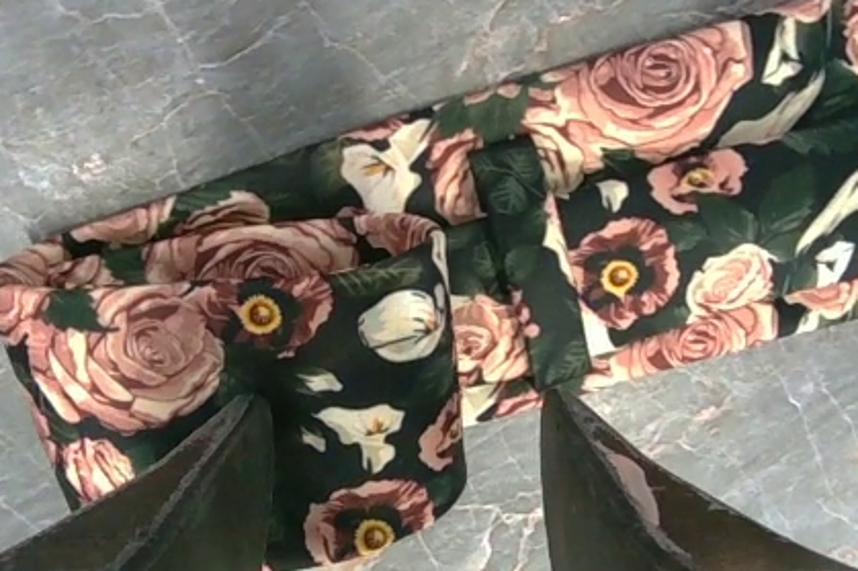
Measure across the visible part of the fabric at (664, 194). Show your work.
True size ≈ 6.7 cm
Edges: (614, 51), (720, 354)
Size in pixels = √((720 − 614)² + (354 − 51)²) = 321 px
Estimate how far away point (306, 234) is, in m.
0.162
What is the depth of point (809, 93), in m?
0.173
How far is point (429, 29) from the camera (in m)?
0.163
